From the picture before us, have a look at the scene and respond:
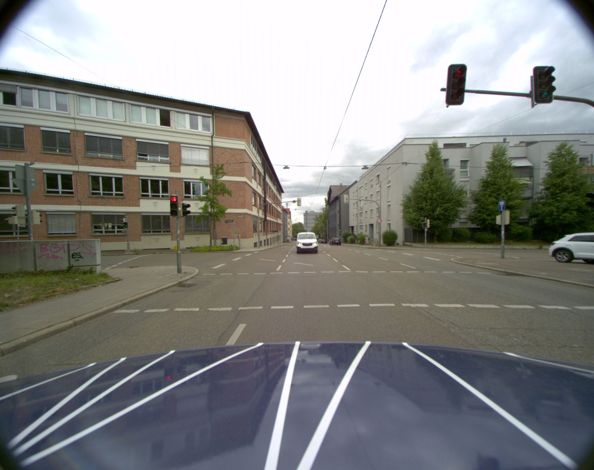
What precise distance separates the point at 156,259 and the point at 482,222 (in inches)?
1237

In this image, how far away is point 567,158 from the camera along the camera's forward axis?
73.0 ft

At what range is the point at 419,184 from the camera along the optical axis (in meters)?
23.9

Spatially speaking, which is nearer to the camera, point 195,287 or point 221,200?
point 195,287

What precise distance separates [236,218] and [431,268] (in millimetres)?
19926

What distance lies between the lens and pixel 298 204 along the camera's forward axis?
25.2 m

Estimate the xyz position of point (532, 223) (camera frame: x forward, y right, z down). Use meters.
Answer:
(26.87, 30.20, -1.72)

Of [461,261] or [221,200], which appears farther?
[221,200]

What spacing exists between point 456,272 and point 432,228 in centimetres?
1607

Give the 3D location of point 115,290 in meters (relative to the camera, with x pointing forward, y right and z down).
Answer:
(6.48, -5.67, 1.66)

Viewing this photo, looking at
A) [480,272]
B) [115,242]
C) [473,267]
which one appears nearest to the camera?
[480,272]

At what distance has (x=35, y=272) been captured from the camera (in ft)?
24.3

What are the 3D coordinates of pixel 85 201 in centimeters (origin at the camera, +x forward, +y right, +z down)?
(1949, -1987, -338)

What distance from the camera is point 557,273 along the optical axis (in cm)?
835

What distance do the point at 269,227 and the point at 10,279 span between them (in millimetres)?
36210

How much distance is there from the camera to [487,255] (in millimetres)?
16648

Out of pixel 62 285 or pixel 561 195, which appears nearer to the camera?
pixel 62 285

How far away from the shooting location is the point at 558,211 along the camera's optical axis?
21.4m

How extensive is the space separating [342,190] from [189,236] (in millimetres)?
49941

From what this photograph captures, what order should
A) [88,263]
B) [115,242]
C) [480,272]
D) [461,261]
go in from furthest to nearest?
1. [115,242]
2. [461,261]
3. [480,272]
4. [88,263]

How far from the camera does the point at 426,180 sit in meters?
23.3

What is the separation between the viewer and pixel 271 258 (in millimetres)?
14774

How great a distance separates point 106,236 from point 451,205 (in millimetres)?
34258
